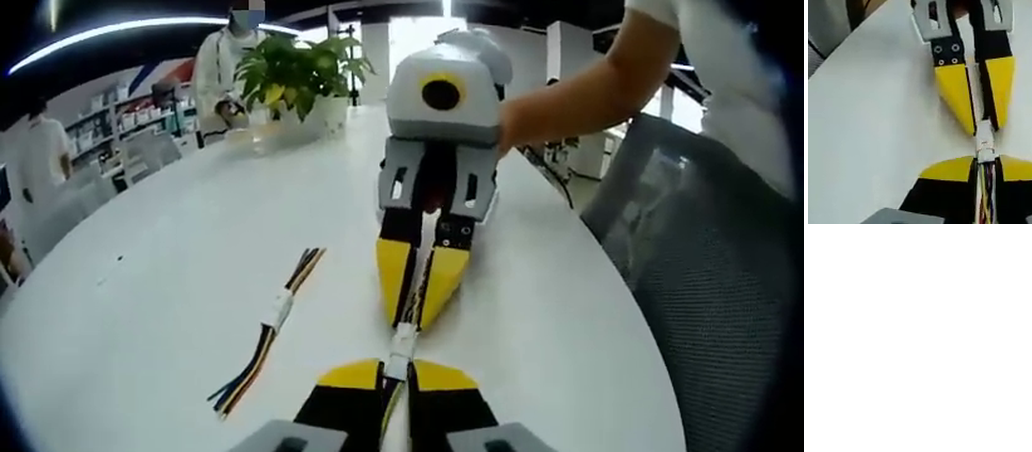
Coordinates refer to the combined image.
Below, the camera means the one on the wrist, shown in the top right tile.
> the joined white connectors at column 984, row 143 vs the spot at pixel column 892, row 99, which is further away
The spot at pixel column 892, row 99.
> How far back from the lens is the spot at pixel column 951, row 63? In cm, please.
About 14.6 centimeters.
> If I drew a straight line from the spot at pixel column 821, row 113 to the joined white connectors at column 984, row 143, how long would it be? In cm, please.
About 15.3 centimeters.
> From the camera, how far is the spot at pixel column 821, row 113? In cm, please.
About 20.6 centimeters.
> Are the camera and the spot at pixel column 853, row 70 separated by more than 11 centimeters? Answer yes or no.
Yes.
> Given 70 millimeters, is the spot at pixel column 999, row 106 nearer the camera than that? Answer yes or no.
No.
